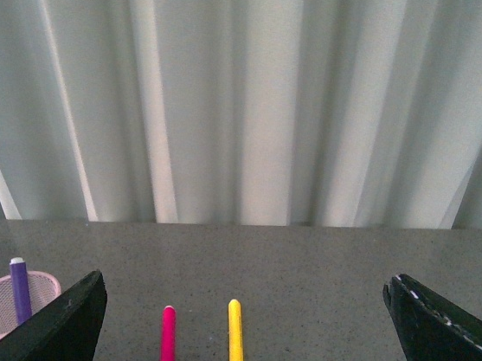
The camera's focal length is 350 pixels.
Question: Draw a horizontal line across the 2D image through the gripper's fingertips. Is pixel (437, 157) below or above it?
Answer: Above.

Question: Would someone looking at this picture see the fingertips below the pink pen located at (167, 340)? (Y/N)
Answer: N.

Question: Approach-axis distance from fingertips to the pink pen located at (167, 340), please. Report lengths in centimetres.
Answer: 19.9 cm forward.

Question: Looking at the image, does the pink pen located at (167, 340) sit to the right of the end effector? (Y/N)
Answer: N

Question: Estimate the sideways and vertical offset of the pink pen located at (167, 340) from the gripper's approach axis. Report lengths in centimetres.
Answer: 6.3 cm left / 27.6 cm down.

